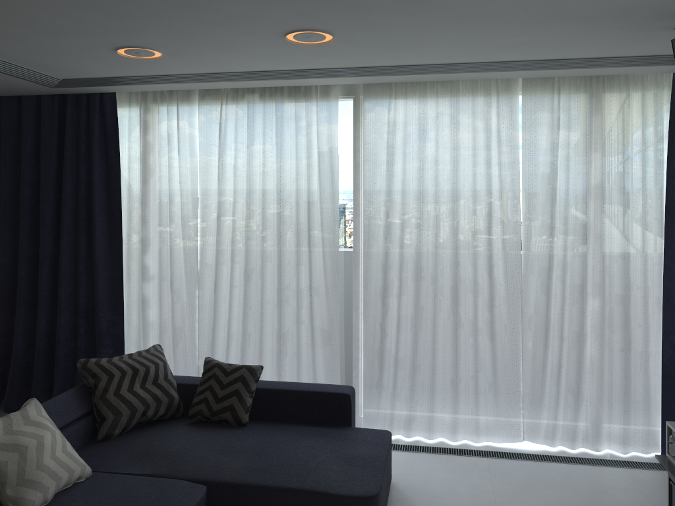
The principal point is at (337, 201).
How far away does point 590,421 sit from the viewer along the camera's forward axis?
397 cm

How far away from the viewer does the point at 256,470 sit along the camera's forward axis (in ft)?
9.81

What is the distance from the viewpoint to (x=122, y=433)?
346cm

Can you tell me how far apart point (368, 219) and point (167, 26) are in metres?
1.99

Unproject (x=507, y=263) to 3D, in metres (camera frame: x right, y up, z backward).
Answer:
(1.18, -0.43, -4.05)

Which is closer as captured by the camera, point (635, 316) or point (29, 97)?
point (635, 316)

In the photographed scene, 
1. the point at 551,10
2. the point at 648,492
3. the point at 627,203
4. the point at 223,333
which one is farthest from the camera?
the point at 223,333

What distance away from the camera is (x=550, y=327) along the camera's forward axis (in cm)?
399

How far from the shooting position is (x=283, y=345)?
4.36 m

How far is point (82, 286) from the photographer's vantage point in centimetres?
459

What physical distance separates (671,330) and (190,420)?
3.18 metres

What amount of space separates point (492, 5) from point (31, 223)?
12.9 feet

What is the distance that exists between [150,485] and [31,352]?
8.06ft

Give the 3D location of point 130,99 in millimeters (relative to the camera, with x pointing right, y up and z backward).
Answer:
(-1635, 806, -4605)

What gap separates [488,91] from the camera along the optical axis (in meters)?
4.05

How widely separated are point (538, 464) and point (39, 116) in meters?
4.52

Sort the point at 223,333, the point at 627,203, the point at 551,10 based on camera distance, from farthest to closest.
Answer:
the point at 223,333
the point at 627,203
the point at 551,10

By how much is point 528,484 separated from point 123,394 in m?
2.49

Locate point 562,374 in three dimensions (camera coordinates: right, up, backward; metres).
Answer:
(1.54, -1.19, -3.99)

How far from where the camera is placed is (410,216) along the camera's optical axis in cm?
422

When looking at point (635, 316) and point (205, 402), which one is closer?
point (205, 402)

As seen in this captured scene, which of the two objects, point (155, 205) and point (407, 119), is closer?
point (407, 119)

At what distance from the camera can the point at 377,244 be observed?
4.26 meters
